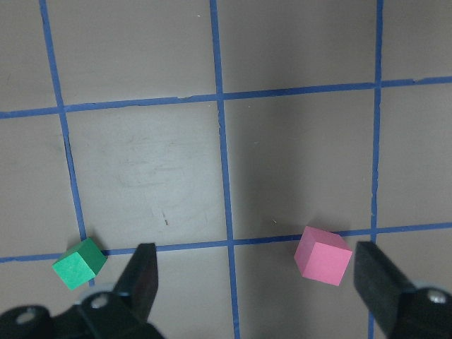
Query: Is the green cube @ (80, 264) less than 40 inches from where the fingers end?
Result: Yes.
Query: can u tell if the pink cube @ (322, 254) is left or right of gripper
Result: Right.
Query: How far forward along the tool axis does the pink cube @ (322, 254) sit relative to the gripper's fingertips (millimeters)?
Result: 306 millimeters.
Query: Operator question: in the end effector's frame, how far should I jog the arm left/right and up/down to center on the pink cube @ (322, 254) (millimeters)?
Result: Right 116 millimeters, down 154 millimeters.
